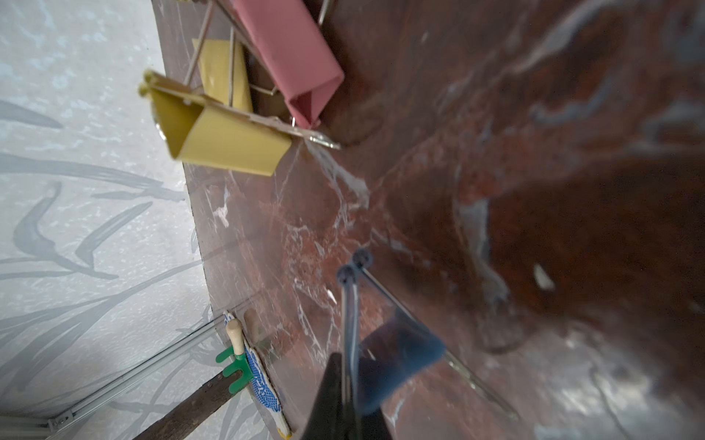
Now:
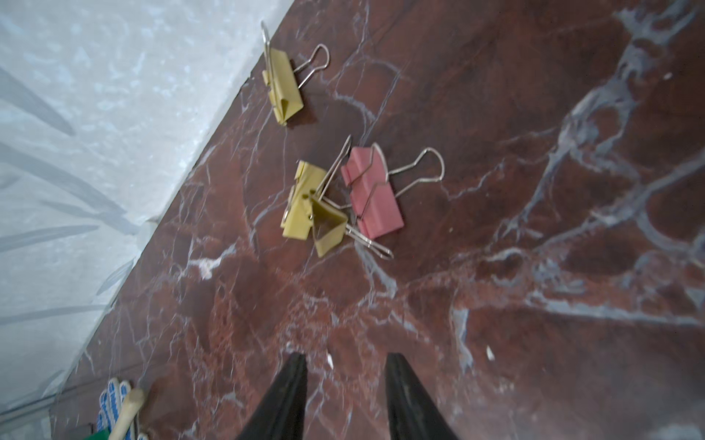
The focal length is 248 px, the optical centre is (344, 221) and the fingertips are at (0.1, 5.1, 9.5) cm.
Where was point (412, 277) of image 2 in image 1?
[385, 165]
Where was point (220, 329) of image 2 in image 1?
[252, 270]
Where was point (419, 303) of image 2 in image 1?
[404, 207]
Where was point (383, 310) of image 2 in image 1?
[362, 228]
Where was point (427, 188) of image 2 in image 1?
out of view
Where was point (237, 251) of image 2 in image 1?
[230, 193]
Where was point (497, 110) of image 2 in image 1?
out of view
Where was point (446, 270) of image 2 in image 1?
[432, 133]
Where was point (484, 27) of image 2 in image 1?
out of view
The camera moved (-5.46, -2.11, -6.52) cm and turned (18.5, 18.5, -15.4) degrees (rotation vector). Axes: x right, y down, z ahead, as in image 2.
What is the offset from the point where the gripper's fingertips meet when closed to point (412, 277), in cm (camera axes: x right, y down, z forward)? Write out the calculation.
Same point in image 1: (385, 165)
Lens distortion: small
Without the rotation = (385, 165) rotated by (-18.5, -18.5, 15.4) degrees = (307, 248)
Shift in x = 307 − 412 = -105 px
Pixels from centre = 307 − 344 = -37 px
Depth = (focal length × move right − pixels from centre × move ahead) ÷ shift = (248 × (-5.46) − (-37) × (-6.52)) ÷ (-105) = (-1354.08 − 241.24) ÷ (-105) = -1595.32 ÷ (-105) = 15.2 cm
Right of the camera ≈ 4.1 cm
Down from the camera ≈ 3.2 cm
Offset = (right, down, depth) − fingertips = (4.1, 3.2, 15.2) − (0.1, 5.1, 9.5) = (4.0, -1.9, 5.7) cm
Between the fingers? no
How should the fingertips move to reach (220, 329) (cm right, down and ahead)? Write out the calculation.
Same point in image 1: (252, 270)
Lens distortion: small
Without the rotation = (252, 270) rotated by (-18.5, -18.5, 15.4) degrees = (96, 334)
Shift in x = 96 − 220 = -124 px
Pixels from centre = 96 − 344 = -248 px
Depth = (focal length × move right − pixels from centre × move ahead) ÷ shift = (248 × (-5.46) − (-248) × (-6.52)) ÷ (-124) = (-1354.08 − 1616.96) ÷ (-124) = -2971.04 ÷ (-124) = 24.0 cm
Right of the camera ≈ -12.0 cm
Down from the camera ≈ 9.8 cm
Offset = (right, down, depth) − fingertips = (-12.0, 9.8, 24.0) − (0.1, 5.1, 9.5) = (-12.1, 4.7, 14.5) cm
Between the fingers? no
